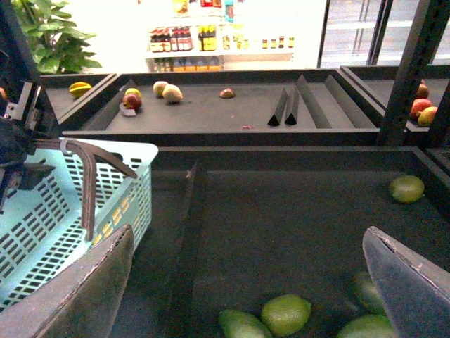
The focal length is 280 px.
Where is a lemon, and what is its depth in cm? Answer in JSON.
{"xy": [406, 188], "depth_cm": 67.6}
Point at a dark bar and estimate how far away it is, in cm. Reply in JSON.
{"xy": [432, 17], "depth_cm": 59.5}
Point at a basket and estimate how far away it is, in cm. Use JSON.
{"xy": [43, 235], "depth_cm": 61.0}
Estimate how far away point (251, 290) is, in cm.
52.0
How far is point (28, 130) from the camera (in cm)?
32.5
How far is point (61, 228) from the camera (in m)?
0.636
